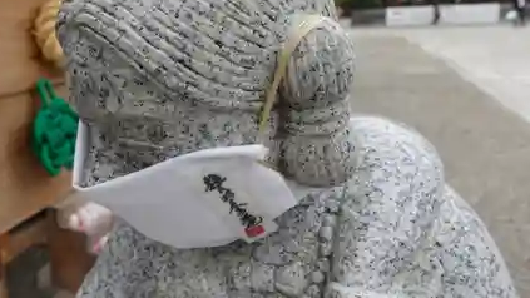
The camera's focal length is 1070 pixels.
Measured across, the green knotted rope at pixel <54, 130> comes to 0.05 meters.
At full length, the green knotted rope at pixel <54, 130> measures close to 0.12 meters.
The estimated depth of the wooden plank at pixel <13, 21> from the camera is 1.27 meters.
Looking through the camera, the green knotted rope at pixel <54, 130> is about 1.31 meters away.
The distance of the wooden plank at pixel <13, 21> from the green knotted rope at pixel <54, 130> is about 0.14 meters.
